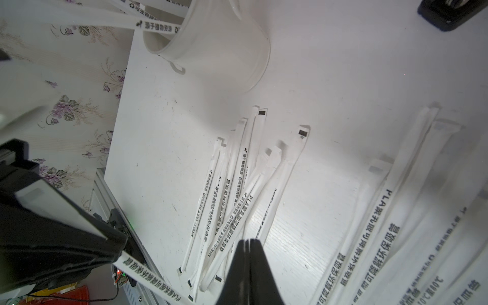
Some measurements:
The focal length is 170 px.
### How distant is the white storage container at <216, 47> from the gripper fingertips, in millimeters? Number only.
163

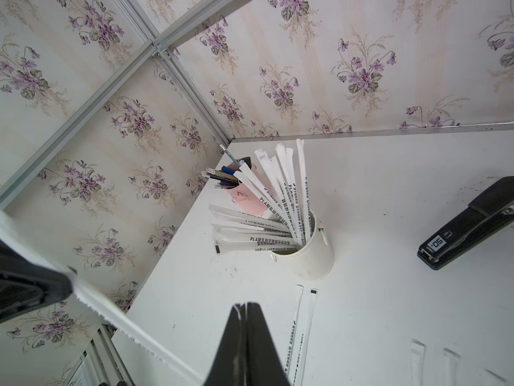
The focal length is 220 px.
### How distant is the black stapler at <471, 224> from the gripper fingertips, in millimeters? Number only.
373

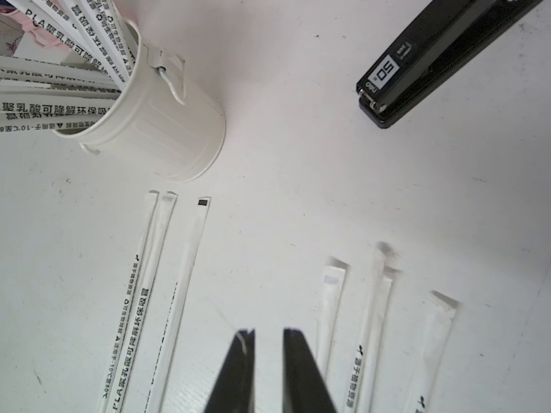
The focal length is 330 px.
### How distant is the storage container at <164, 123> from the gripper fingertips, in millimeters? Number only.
190

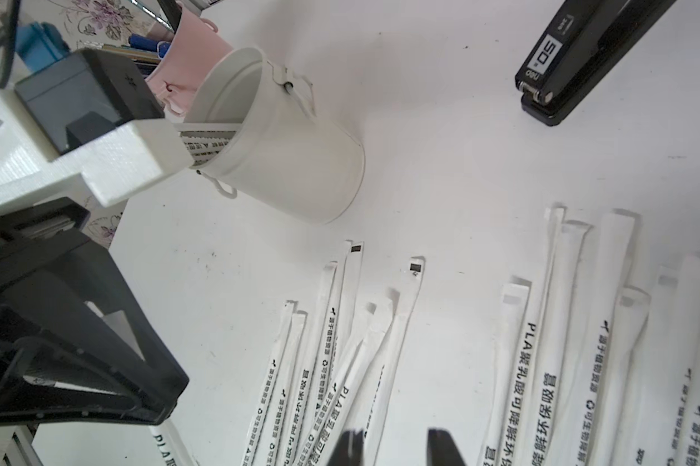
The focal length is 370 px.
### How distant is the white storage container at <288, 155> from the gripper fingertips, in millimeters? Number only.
215

